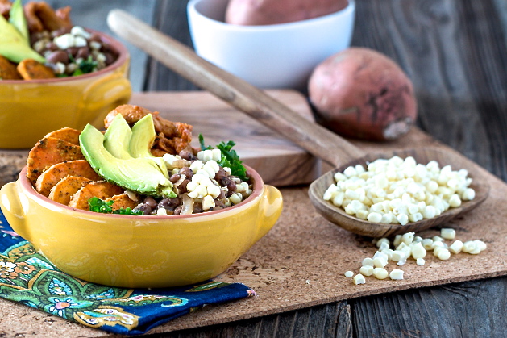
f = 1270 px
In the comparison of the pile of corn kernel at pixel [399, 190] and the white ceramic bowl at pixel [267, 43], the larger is the white ceramic bowl.
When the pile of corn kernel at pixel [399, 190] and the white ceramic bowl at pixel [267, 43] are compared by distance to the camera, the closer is the pile of corn kernel.
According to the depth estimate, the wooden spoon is 899 mm from the camera.
